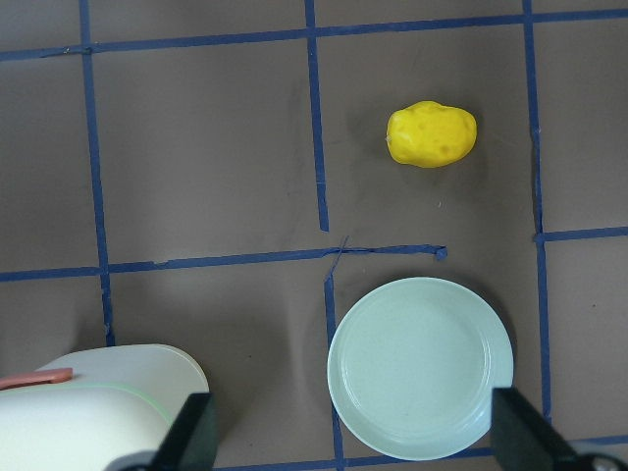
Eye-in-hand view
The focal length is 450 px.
From the camera's viewpoint, is point (443, 188) closer in than the cooker at (98, 401)? True or false?
Answer:
False
Could you work out the distance between point (178, 122) and the cooker at (98, 401), in meters?
Answer:
0.291
Depth reading at point (253, 76), in meters?
Answer:
0.489
Estimate the distance that separates point (443, 188) and point (428, 401). I need it in meters.
Answer:
0.236
Compute the depth of point (153, 162) in camera coordinates. I need it in meters.
Answer:
0.492
